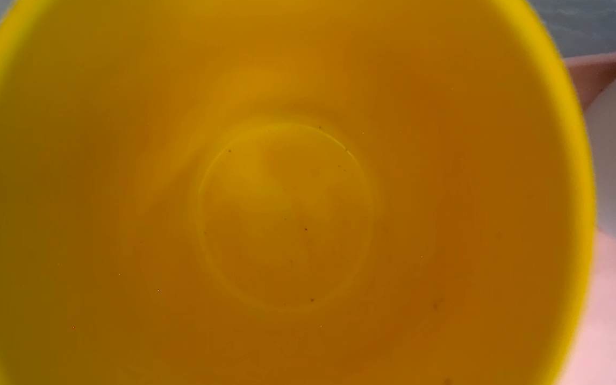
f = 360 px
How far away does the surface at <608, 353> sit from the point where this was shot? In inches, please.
roughly 5.5 inches
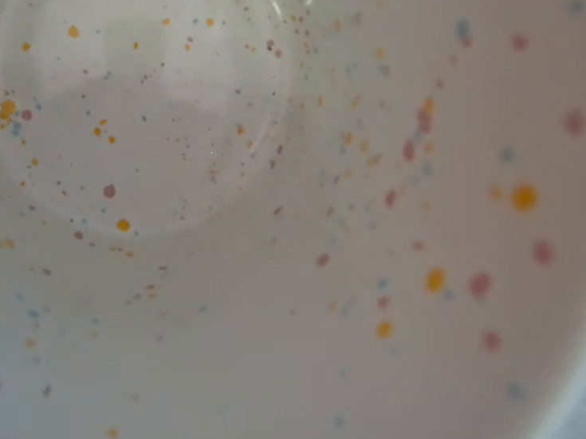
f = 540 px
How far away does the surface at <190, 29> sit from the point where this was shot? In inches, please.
roughly 4.5 inches
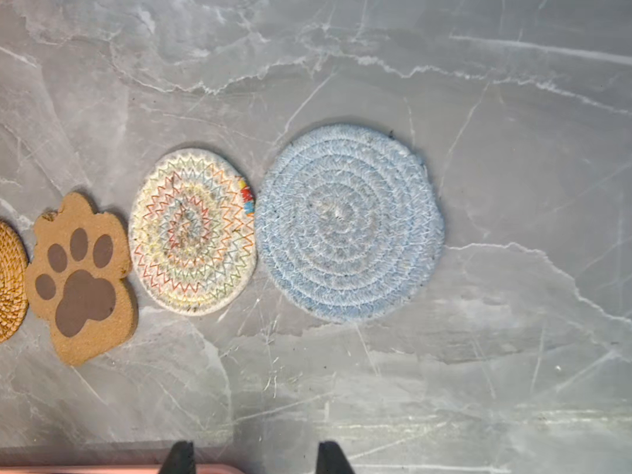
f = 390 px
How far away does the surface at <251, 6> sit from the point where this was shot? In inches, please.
roughly 10.0 inches
